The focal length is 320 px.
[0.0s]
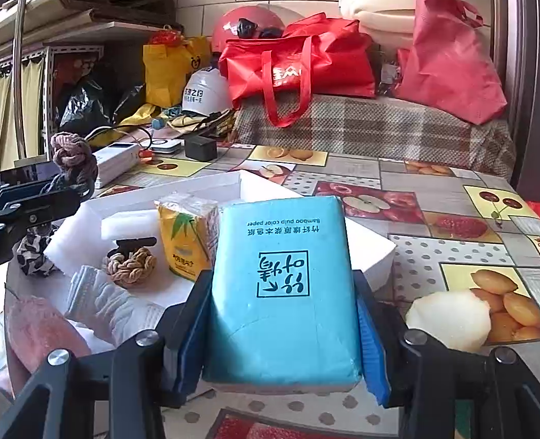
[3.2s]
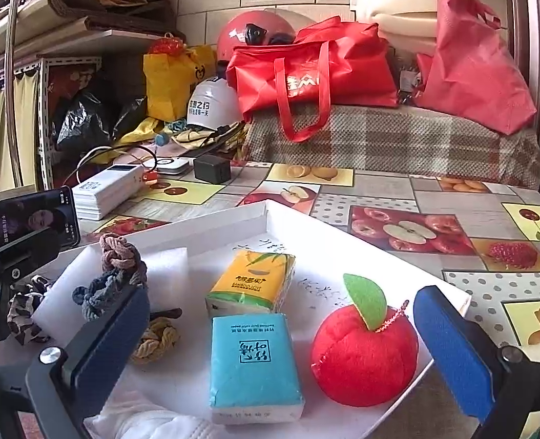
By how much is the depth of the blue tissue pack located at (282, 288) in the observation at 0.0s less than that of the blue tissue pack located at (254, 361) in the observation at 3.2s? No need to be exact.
7 cm
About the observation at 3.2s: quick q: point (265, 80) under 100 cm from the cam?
yes
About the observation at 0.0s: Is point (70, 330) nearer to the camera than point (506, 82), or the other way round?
point (70, 330)
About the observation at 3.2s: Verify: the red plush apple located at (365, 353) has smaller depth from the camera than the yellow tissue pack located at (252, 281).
yes
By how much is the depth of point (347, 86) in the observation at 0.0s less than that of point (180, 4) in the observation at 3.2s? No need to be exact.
28 cm
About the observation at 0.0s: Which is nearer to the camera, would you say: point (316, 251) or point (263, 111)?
point (316, 251)
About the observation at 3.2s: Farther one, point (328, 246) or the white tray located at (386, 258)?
point (328, 246)
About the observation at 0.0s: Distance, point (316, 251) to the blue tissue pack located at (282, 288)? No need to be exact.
2 cm
